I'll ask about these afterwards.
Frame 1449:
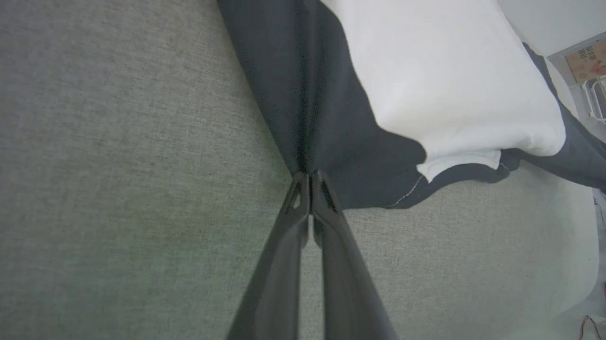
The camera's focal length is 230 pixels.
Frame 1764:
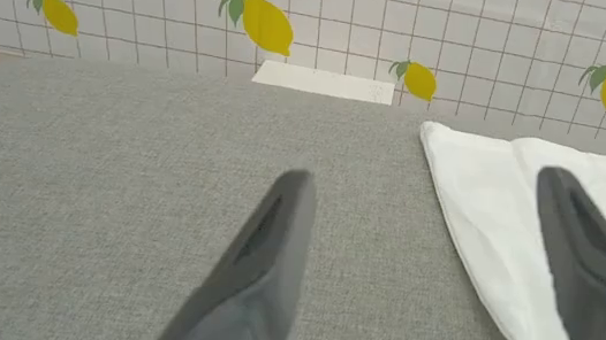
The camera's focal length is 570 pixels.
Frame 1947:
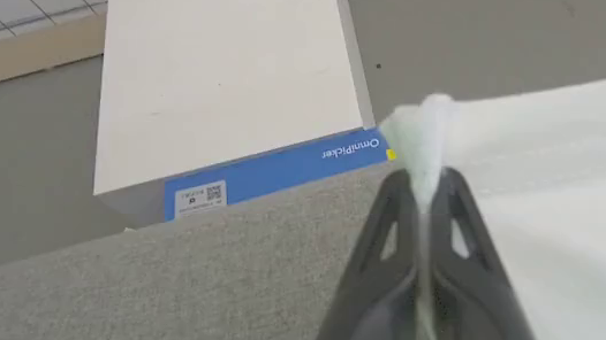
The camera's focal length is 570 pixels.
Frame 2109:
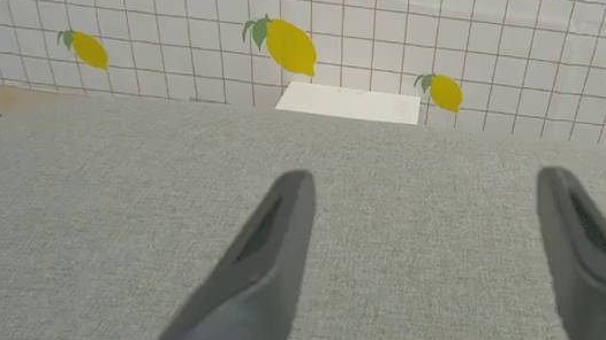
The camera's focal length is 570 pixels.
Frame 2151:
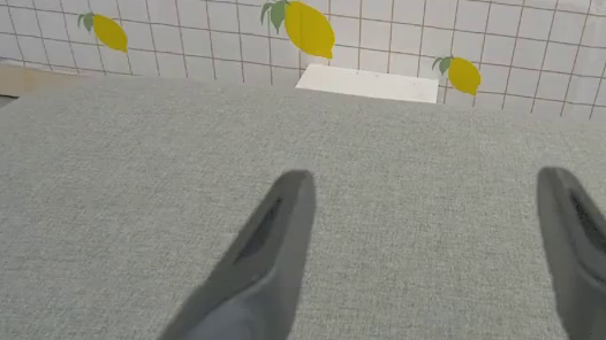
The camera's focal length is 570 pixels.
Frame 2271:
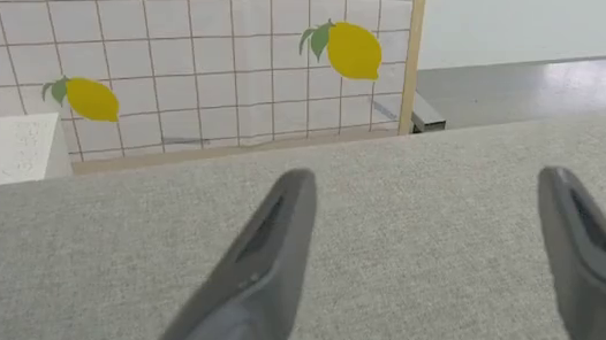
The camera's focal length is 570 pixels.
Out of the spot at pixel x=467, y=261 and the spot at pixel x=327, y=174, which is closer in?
The spot at pixel x=467, y=261 is closest.
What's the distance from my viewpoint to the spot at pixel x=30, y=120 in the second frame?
36.9 centimeters from the camera.
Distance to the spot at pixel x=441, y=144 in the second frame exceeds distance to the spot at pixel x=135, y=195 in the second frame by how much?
The gap is 5.4 centimeters.
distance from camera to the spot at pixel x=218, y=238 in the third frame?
The depth is 19.9 centimeters.
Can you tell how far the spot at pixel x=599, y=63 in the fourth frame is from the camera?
About 79.0 centimeters from the camera.
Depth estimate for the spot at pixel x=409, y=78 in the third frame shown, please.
Looks like 59.5 centimeters.
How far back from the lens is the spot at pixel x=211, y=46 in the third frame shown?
Looks like 51.1 centimeters.
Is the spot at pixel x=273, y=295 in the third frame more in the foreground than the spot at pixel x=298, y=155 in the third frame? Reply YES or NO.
YES
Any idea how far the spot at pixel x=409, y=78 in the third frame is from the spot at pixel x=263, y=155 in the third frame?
My estimate is 22.4 centimeters.
